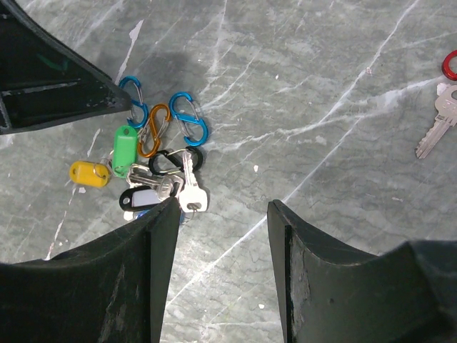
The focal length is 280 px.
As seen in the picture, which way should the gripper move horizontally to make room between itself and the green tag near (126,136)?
Right.
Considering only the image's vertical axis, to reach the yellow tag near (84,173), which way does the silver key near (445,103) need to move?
Down.
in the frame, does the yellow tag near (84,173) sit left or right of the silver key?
Left.
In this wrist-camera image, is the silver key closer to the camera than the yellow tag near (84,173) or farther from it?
Closer.
